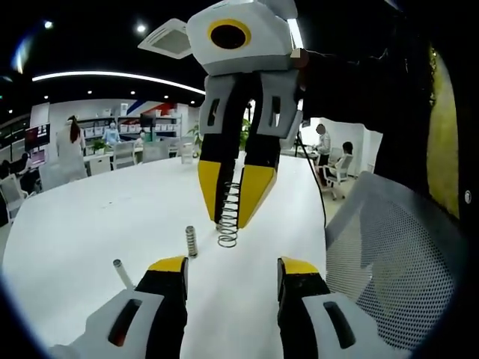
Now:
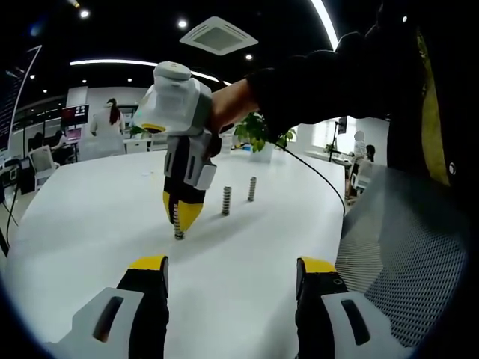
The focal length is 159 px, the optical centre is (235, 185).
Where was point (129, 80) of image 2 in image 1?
[90, 92]
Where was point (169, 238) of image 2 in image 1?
hidden
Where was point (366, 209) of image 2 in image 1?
[350, 221]
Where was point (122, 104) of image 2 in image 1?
[83, 118]
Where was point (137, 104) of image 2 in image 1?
[98, 117]
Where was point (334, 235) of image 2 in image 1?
[320, 259]
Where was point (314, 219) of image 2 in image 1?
[294, 241]
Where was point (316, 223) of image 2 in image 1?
[298, 246]
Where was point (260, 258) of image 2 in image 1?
[241, 311]
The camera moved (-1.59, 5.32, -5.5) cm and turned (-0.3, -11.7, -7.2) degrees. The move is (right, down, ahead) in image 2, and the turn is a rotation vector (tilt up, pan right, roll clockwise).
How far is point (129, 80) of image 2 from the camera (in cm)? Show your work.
In image 1: (90, 92)
Lens distortion: too large to triangulate
Depth by eye ≈ 366.1 cm
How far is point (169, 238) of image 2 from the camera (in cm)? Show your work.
In image 1: hidden, so can't triangulate
Depth by eye ≈ 21.6 cm
